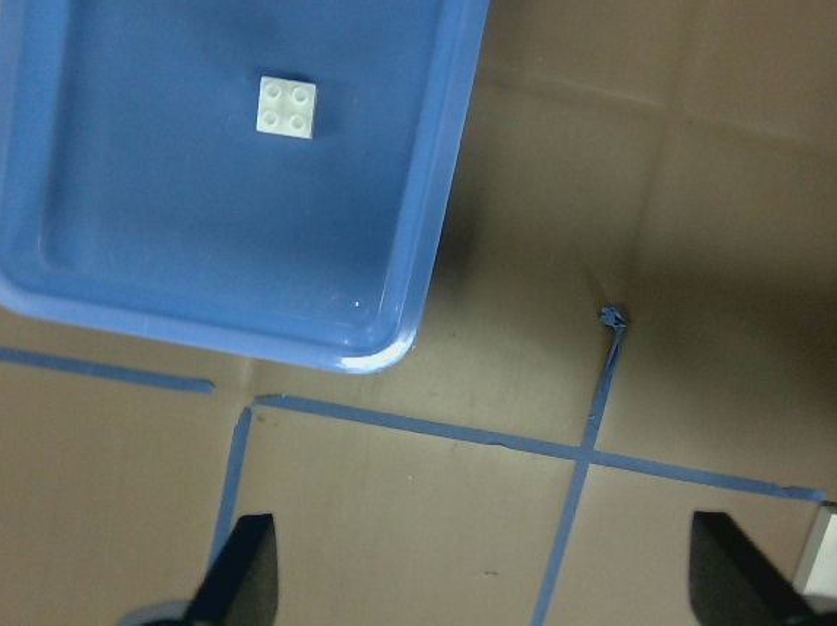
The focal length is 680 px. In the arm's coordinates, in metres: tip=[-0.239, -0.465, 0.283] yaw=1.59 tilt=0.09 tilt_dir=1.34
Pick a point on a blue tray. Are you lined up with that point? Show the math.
Blue tray: at (139, 210)
Going straight down, the gripper lands at: (417, 314)
Gap right in the picture ≈ -0.171 m
Gap up in the picture ≈ 0.068 m
Picture right, in the arm's axes = (cos(yaw), sin(yaw)) = (cos(1.59), sin(1.59)) = (-0.019, 1.000)
Picture up, in the arm's axes = (-sin(yaw), cos(yaw)) = (-1.000, -0.019)
Move = gap right × picture right + gap up × picture up = -0.171 × (-0.019, 1.000) + 0.068 × (-1.000, -0.019) = (-0.065, -0.172) m
Goal = tip + move = (-0.239, -0.465) + (-0.065, -0.172) = (-0.304, -0.637) m
Distance to move = √((-0.065)² + (-0.172)²) = 0.184 m
Lined up (within 0.02 m)? 0.184 ≥ 0.02, so no
